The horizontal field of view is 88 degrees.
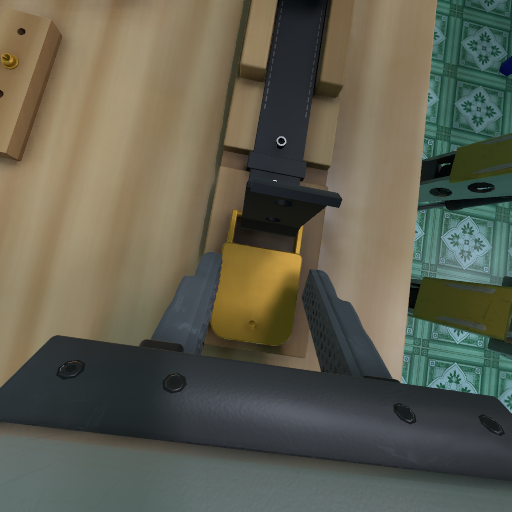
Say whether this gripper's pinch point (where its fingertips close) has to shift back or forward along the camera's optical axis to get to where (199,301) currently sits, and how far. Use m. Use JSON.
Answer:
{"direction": "back", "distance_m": 0.050}

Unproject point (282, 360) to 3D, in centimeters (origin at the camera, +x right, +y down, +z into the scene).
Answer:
(2.1, 8.1, 20.7)

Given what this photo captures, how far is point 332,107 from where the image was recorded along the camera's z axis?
0.199 m

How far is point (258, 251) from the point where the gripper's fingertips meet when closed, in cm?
2.8

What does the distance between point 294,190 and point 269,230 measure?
0.254ft

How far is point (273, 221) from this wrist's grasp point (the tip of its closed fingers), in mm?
33

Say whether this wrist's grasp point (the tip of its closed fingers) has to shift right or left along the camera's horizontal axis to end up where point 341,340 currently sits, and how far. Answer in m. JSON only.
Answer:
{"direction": "right", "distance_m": 0.027}

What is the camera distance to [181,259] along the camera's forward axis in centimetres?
20.8

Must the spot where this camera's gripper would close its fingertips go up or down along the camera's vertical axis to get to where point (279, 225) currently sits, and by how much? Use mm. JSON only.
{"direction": "up", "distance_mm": 30}

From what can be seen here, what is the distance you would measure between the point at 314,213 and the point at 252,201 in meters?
0.030

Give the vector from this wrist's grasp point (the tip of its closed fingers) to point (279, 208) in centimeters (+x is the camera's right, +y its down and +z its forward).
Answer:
(0.7, -3.5, -2.3)

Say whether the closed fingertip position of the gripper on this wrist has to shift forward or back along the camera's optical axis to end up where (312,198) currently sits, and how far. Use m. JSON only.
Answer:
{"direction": "back", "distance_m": 0.059}

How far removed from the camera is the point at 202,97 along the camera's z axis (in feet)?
0.729

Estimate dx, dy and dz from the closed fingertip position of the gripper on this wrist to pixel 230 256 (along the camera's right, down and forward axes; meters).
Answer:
(-0.021, -0.011, 0.021)

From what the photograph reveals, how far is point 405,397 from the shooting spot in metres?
0.063

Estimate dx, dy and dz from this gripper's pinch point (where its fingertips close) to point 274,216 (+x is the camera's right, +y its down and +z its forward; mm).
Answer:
(6, -33, -8)

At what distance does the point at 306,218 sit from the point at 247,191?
0.040 metres

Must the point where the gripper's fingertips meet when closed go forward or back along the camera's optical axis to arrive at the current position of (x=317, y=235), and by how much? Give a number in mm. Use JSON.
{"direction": "forward", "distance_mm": 36}

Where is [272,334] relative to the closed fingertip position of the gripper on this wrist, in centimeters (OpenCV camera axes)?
(0.6, 3.9, 1.9)

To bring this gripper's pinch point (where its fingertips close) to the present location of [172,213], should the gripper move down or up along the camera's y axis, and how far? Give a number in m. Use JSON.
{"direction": "up", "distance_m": 0.045}
